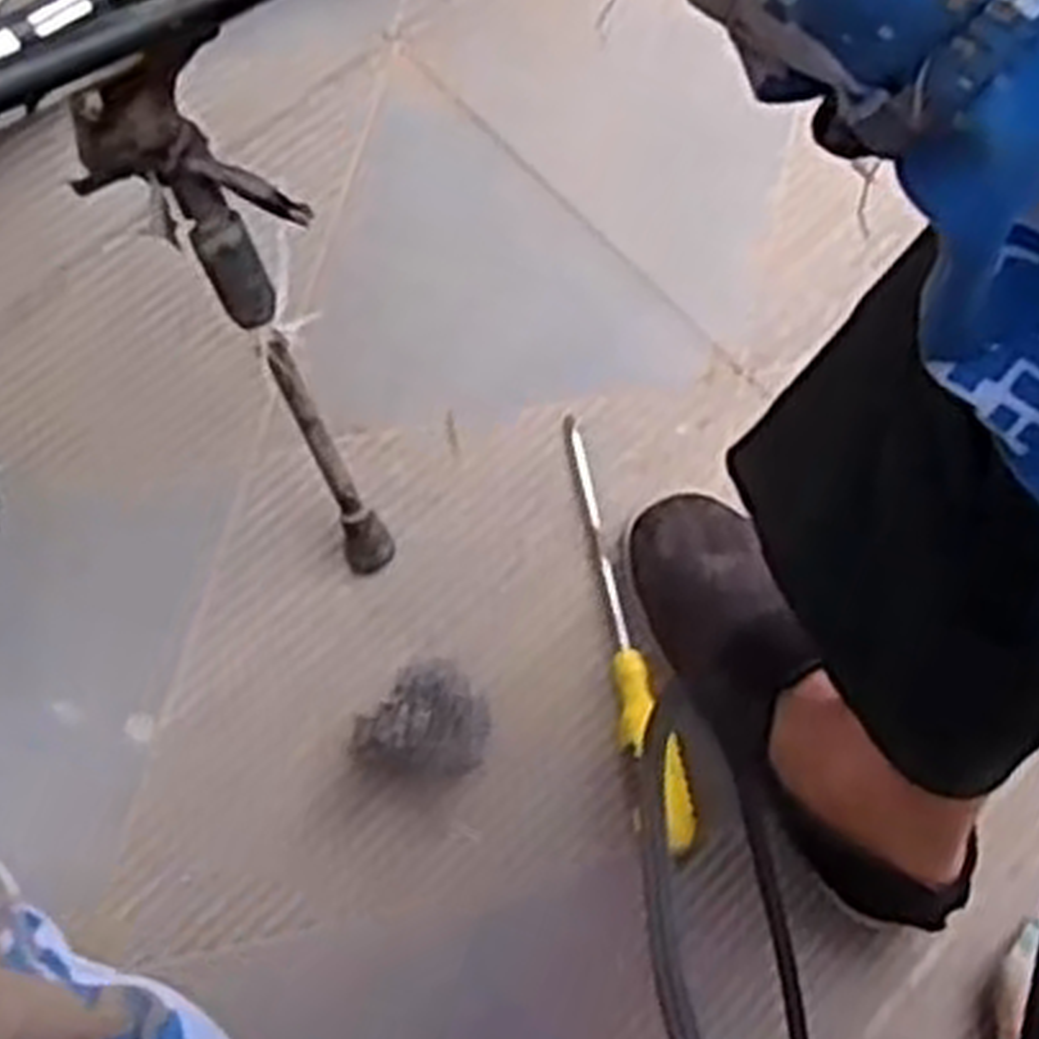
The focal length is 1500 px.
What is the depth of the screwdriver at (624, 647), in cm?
82.5
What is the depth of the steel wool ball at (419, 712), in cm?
76.3
